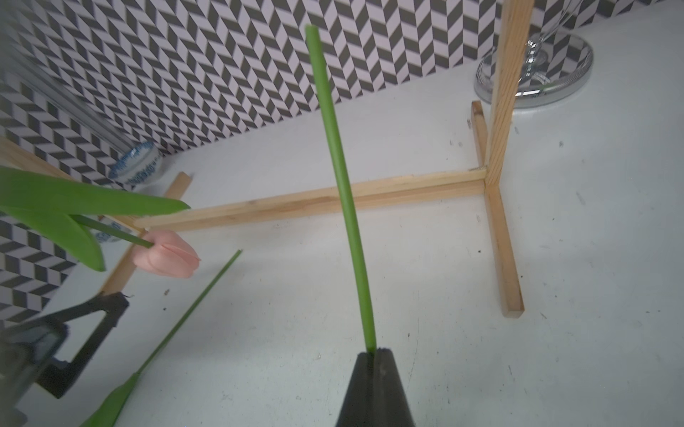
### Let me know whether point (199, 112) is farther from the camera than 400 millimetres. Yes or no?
yes

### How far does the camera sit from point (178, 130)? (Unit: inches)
~24.0 inches

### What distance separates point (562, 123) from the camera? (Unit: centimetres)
~28.7 centimetres

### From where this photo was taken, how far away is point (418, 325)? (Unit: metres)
~0.225 metres

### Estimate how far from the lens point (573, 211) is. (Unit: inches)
~9.2 inches

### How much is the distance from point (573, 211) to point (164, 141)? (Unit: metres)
~0.869 metres

